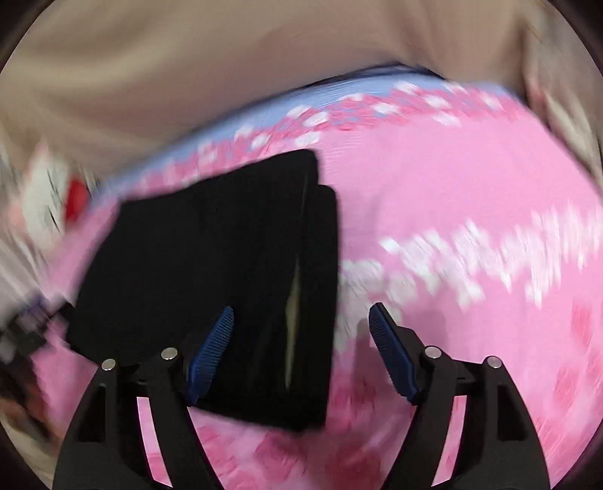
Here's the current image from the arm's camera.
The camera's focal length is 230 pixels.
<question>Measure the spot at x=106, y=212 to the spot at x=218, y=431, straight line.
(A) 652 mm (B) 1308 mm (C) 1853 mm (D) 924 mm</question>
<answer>(A)</answer>
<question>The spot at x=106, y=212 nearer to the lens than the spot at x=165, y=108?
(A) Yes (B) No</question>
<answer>(B)</answer>
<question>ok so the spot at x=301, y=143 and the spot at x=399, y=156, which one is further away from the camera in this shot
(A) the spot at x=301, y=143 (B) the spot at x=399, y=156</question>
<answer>(A)</answer>
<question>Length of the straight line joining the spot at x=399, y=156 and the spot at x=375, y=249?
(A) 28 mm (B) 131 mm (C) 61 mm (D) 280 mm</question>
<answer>(B)</answer>
